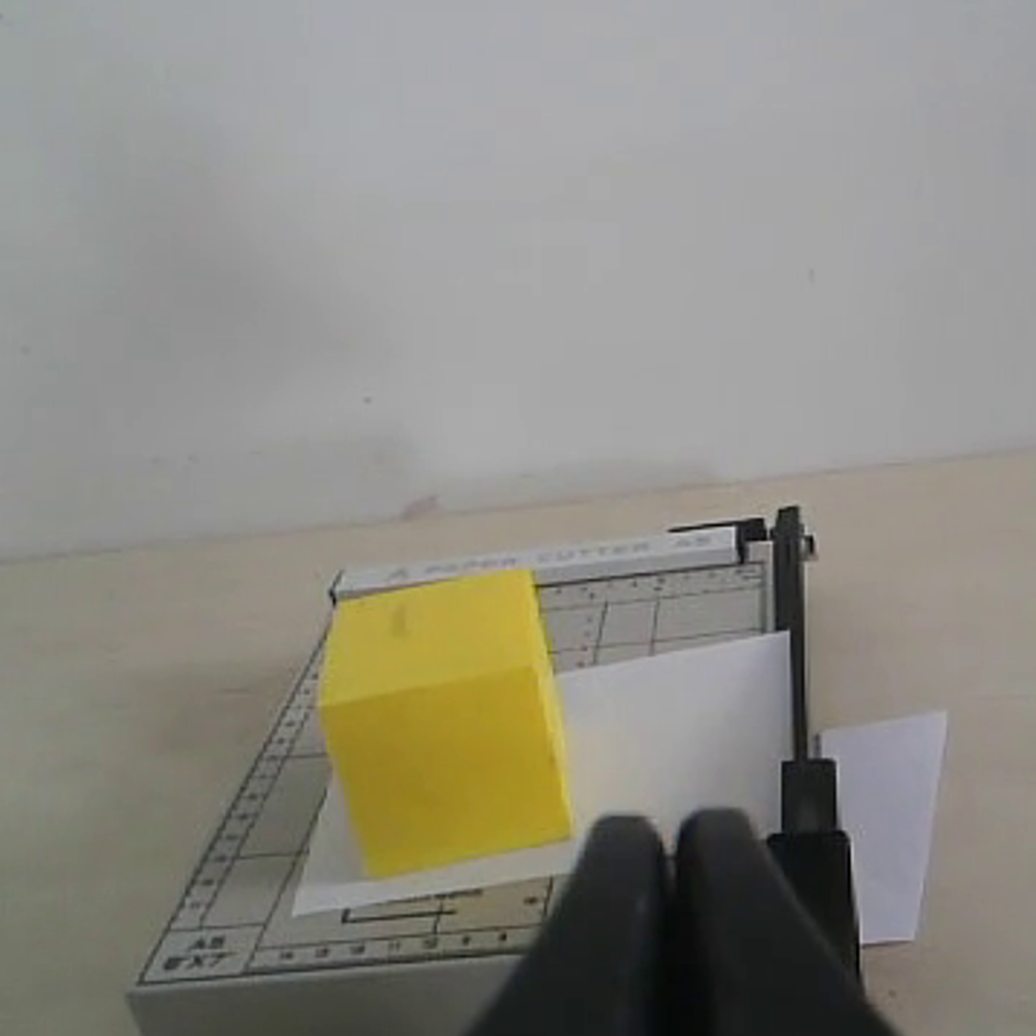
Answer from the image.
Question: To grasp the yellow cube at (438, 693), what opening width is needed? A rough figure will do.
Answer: About 0.06 m.

